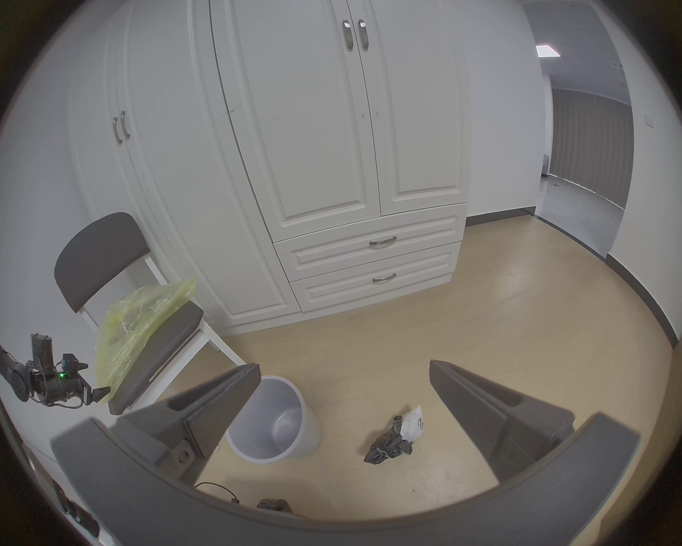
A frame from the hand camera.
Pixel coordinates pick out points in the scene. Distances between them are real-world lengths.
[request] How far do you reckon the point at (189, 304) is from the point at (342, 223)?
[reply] 551 mm
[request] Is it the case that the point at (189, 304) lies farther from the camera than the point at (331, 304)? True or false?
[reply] false
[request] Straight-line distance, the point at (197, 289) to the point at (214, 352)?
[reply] 378 mm
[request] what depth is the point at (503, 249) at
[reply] 1050 mm
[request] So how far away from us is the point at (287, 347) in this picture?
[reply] 794 mm
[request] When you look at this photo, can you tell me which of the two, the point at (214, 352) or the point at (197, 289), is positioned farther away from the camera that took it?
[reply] the point at (214, 352)
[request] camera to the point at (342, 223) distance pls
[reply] 627 mm
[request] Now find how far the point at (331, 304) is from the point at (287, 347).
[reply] 284 mm
